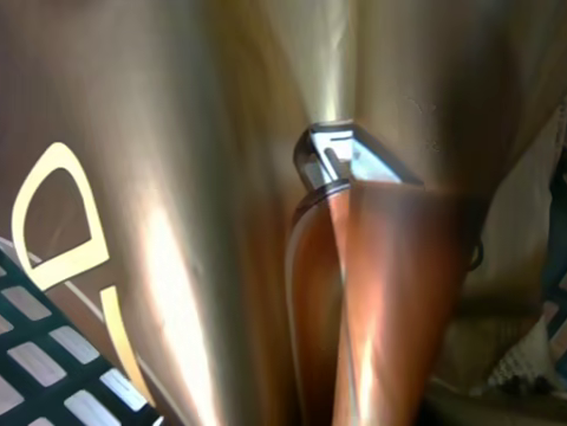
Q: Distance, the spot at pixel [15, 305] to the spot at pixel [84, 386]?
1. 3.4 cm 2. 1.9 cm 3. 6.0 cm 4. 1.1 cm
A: 3
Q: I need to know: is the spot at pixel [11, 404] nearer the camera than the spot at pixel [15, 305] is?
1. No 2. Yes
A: 2
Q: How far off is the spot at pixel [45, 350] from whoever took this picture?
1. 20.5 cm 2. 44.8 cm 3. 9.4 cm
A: 1
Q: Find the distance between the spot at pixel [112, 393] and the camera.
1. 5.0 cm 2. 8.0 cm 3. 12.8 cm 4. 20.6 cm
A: 4
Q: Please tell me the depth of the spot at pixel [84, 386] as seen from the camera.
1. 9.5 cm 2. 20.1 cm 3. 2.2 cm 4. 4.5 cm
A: 2
